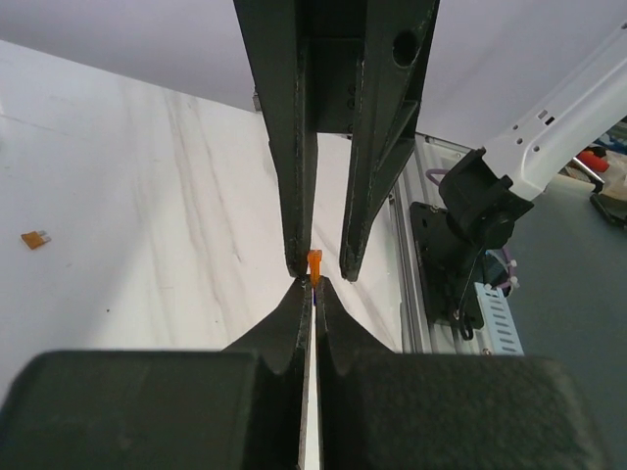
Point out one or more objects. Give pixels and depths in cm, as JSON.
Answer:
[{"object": "tiny orange fuse", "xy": [314, 263], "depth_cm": 14.1}, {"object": "loose orange fuse", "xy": [34, 238], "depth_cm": 36.3}]

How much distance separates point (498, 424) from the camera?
0.099 ft

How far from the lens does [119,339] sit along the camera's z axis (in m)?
0.325

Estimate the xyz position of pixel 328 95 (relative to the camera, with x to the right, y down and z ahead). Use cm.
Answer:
(0.6, -5.9, 16.1)

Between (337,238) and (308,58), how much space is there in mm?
349

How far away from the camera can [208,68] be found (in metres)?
0.616

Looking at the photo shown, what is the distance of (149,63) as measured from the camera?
0.616 metres

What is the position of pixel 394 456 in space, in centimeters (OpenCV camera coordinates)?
(0.6, 1.7, 2.9)

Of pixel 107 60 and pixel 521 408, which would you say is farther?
pixel 107 60

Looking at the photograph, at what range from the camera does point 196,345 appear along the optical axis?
1.119 feet

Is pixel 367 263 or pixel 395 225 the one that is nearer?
pixel 367 263

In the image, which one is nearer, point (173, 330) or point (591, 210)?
point (173, 330)

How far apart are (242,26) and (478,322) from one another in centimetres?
41.7

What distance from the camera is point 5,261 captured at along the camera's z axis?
34.1 centimetres

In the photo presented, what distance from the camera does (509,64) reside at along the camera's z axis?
610mm

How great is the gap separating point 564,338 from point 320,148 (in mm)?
429

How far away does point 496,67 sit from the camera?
615 millimetres

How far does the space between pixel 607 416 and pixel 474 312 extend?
19.1 centimetres
